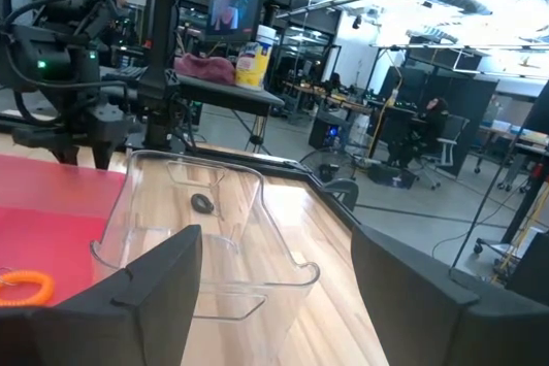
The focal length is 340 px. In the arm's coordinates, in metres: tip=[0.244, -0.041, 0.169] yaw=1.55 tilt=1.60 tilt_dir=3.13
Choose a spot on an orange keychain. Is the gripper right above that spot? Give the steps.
Orange keychain: at (15, 277)
Spot straight below the gripper: below the picture
Offset right in the picture ≈ -0.186 m
Offset up in the picture ≈ 0.162 m
Picture right, in the arm's axes = (cos(yaw), sin(yaw)) = (cos(1.55), sin(1.55)) = (0.021, 1.000)
Picture up, in the arm's axes = (-sin(yaw), cos(yaw)) = (-1.000, 0.021)
Move = offset right · picture right + offset up · picture up = -0.186 · (0.021, 1.000) + 0.162 · (-1.000, 0.021) = (-0.166, -0.183) m
Target = tip + move = (0.244, -0.041) + (-0.166, -0.183) = (0.078, -0.224) m
Distance to move = √((-0.166)² + (-0.183)²) = 0.247 m
Lined up (within 0.02 m)? 0.247 ≥ 0.02, so no
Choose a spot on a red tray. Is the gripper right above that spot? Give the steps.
Red tray: at (15, 210)
Spot straight below the gripper: below the picture
Offset right in the picture ≈ -0.264 m
Offset up in the picture ≈ 0.283 m
Picture right, in the arm's axes = (cos(yaw), sin(yaw)) = (cos(1.55), sin(1.55)) = (0.021, 1.000)
Picture up, in the arm's axes = (-sin(yaw), cos(yaw)) = (-1.000, 0.021)
Move = offset right · picture right + offset up · picture up = -0.264 · (0.021, 1.000) + 0.283 · (-1.000, 0.021) = (-0.289, -0.258) m
Target = tip + move = (0.244, -0.041) + (-0.289, -0.258) = (-0.045, -0.299) m
Distance to move = √((-0.289)² + (-0.258)²) = 0.387 m
Lined up (within 0.02 m)? 0.387 ≥ 0.02, so no
